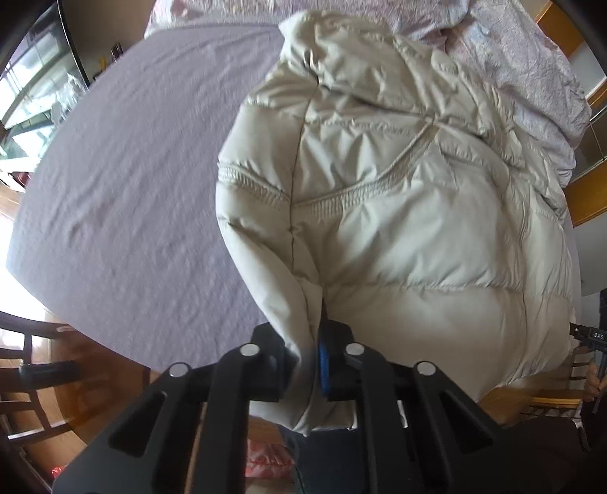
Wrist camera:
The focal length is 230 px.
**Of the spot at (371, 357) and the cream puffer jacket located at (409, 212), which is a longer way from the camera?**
The cream puffer jacket located at (409, 212) is deeper.

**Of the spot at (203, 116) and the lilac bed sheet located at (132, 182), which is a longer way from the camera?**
The spot at (203, 116) is deeper.

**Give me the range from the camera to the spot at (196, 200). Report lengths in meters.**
Its depth is about 0.158 m.

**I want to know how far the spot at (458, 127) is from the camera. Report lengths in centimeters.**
Its depth is about 17.2 cm.

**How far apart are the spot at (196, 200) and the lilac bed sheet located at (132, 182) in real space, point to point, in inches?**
Around 2.6 in.

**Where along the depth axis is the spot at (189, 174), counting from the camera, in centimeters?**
Close to 16.2 cm.

